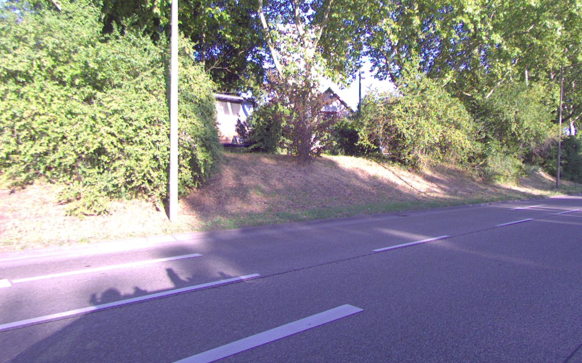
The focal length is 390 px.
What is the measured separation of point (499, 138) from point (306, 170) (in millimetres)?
19611

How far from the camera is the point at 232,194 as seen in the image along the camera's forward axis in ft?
47.2

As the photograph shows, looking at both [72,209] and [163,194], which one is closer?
[72,209]

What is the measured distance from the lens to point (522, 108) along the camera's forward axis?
2924 cm

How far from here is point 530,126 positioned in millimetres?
29242

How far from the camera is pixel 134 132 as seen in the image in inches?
419

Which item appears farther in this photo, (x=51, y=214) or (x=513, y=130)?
(x=513, y=130)

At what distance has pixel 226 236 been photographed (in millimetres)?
9357

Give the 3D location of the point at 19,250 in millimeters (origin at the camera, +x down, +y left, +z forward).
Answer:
(1216, 4935, 7040)

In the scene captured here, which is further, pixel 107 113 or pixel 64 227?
pixel 107 113

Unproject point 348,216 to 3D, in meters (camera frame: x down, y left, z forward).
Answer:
(1.10, -1.88, 13.12)

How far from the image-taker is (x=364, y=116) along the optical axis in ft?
86.9

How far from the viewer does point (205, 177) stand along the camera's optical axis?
43.1 ft

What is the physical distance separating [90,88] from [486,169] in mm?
27291

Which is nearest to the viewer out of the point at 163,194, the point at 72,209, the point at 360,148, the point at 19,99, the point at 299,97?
the point at 19,99

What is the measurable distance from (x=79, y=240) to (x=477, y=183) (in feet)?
84.5

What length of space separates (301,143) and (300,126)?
34.3 inches

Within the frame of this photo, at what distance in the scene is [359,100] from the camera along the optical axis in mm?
26296

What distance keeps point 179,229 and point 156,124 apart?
3074 millimetres

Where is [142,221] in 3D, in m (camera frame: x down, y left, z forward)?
(0.99, 3.78, 9.92)

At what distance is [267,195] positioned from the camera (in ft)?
49.9

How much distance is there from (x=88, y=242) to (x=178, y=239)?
186cm

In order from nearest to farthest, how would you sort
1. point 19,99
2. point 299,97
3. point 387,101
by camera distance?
point 19,99, point 299,97, point 387,101
